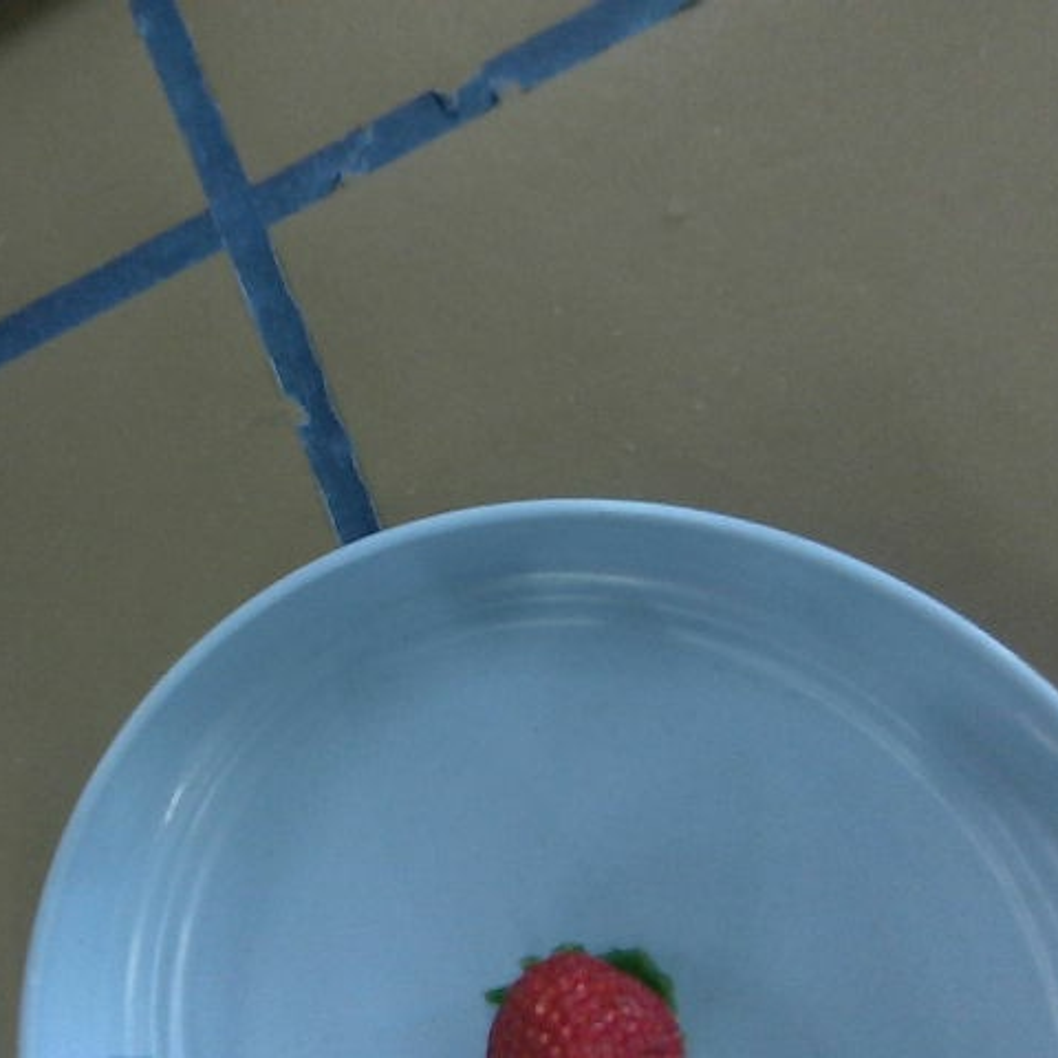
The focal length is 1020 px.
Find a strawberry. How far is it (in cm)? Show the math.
Location: (578, 1003)
Edges: (494, 1001), (673, 1001)
Apparent size = 673 - 494 = 179 px
Actual size ~ 3.2 cm
Depth = focal length * actual size / apparent size = 1020 * 3.2 / 179 = 18.2 cm
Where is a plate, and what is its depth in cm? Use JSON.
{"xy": [503, 732], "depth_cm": 19.1}
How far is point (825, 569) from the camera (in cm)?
15.9
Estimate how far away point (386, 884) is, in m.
0.195
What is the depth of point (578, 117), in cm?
19.9
